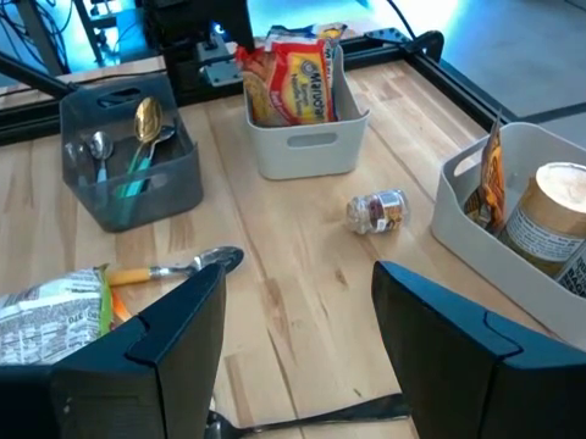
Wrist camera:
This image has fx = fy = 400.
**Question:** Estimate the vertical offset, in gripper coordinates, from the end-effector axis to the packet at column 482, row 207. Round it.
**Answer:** down: 7 cm

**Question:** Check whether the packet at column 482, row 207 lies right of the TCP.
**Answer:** yes

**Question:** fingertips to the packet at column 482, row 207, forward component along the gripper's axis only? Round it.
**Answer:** roughly 26 cm

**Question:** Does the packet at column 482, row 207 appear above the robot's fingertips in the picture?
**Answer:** yes

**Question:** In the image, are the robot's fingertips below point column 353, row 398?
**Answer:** no

